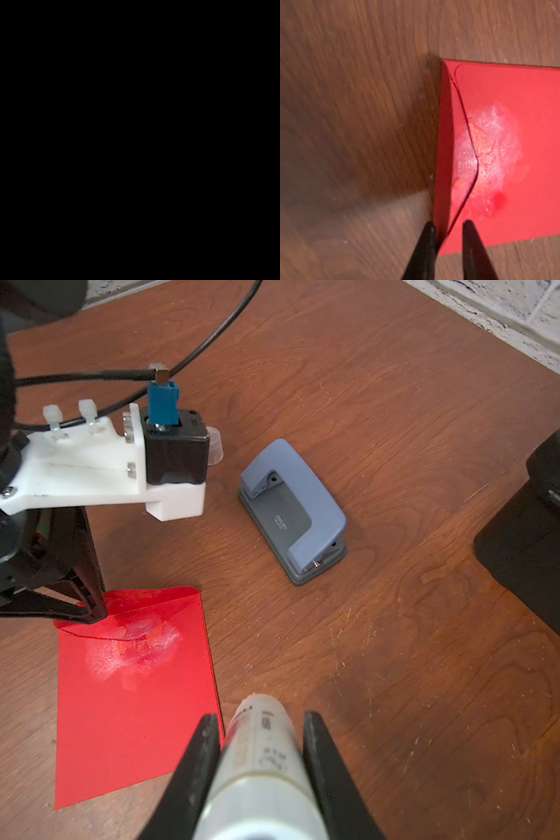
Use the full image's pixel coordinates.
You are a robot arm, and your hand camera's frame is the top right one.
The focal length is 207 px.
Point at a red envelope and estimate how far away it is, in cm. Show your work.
Location: (537, 150)
Opposite edges: (520, 240), (532, 67)
Size in the image = sqrt((532 - 520)^2 + (240 - 67)^2) = 173 px
Actual size ≈ 10.4 cm
Depth = focal length * actual size / size in the image = 207 * 10.4 / 173 = 12.4 cm
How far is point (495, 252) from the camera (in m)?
0.144
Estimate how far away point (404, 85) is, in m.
0.099
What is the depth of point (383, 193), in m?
0.110
